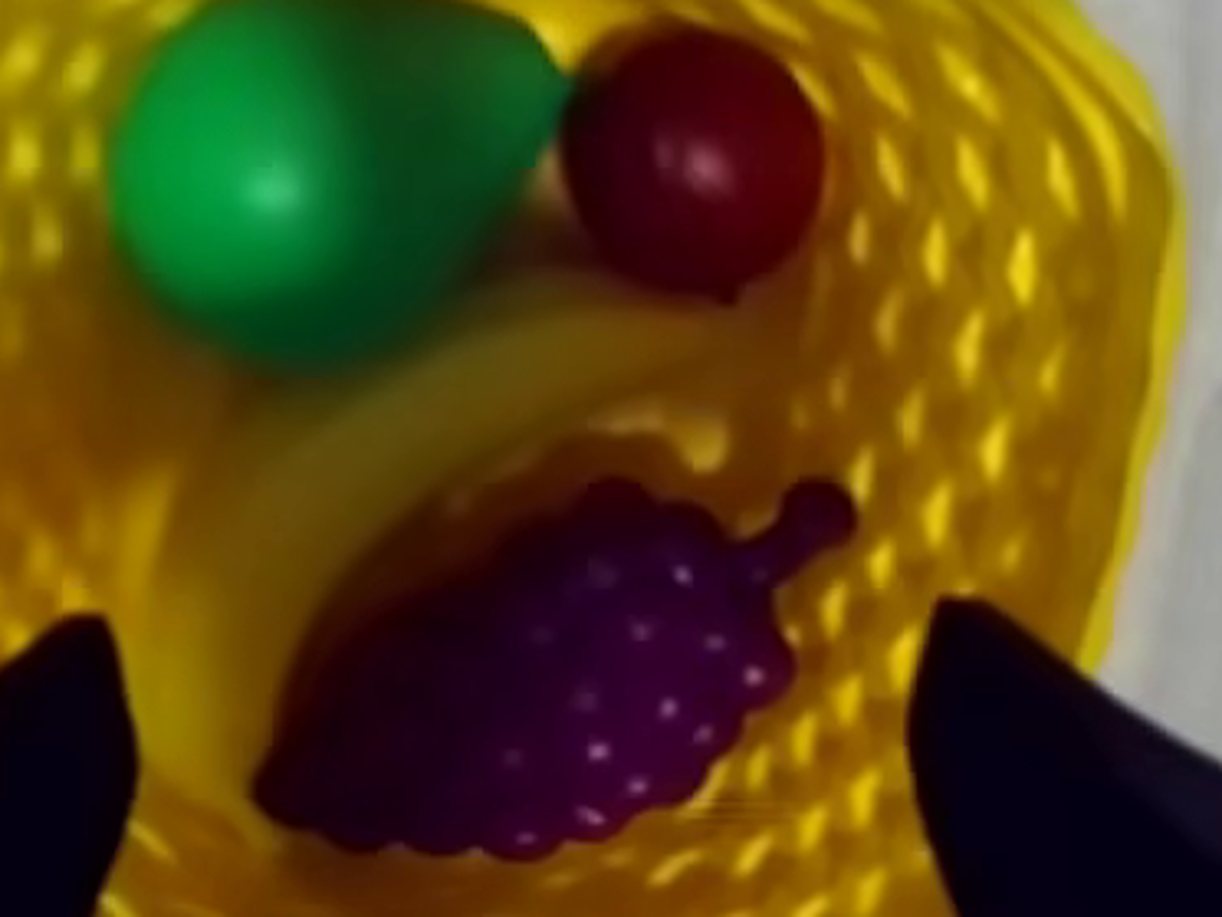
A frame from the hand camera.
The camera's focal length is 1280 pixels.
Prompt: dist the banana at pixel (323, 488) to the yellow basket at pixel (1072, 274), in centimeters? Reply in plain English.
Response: Around 13.3 cm, point to point.

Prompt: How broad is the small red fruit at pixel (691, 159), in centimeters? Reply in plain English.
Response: It measures about 4.5 cm.

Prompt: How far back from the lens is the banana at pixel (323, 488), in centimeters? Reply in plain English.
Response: Estimated at 22.6 cm.

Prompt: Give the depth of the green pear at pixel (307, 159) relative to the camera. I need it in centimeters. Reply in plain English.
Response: Roughly 18.7 cm from the viewpoint.

